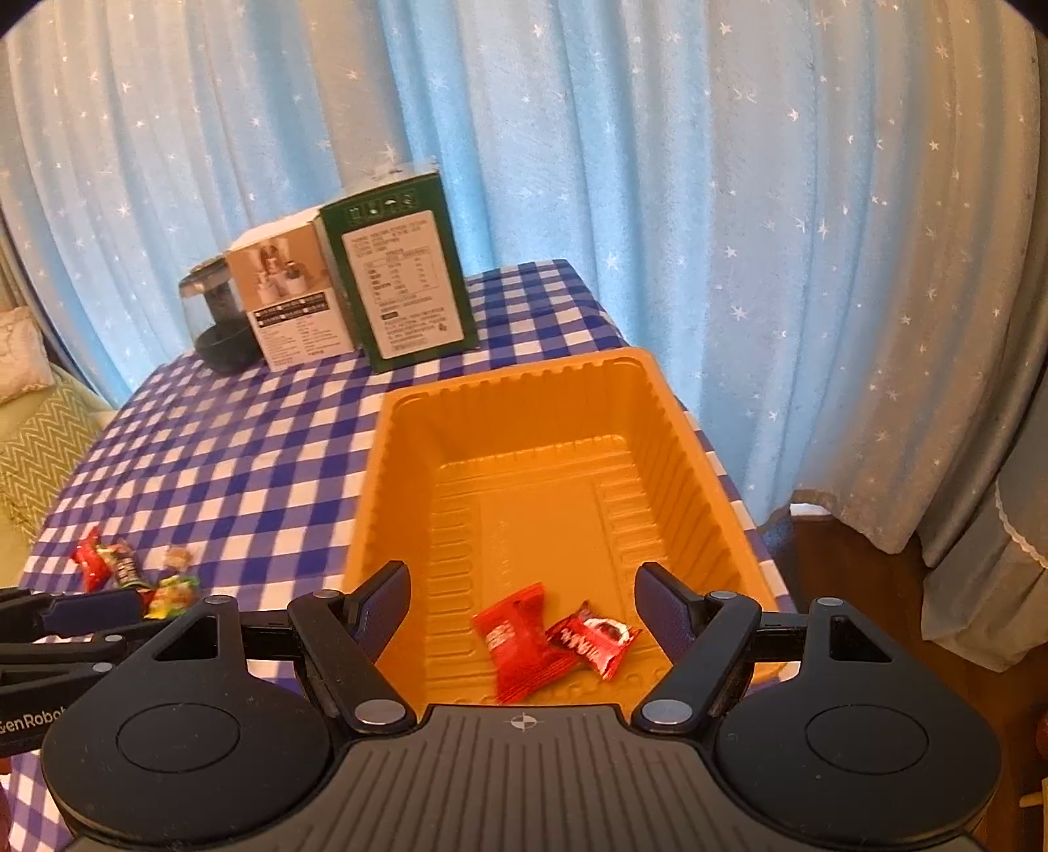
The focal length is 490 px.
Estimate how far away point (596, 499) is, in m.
0.35
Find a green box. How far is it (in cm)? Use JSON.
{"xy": [407, 295], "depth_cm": 48.8}
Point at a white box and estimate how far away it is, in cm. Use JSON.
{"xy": [295, 309], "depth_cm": 55.7}
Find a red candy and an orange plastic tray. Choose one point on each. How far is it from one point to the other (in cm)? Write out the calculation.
Red candy: at (593, 639), depth ≈ 25.5 cm
Orange plastic tray: at (393, 472), depth ≈ 33.3 cm
Difference in the image plane ≈ 15.7 cm
Depth difference = 33.3 - 25.5 = 7.8 cm
Total distance = √(difference in the image plane² + depth difference²) = √(15.7² + 7.8²) = 17.5 cm
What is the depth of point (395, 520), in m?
0.31
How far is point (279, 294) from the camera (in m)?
0.54
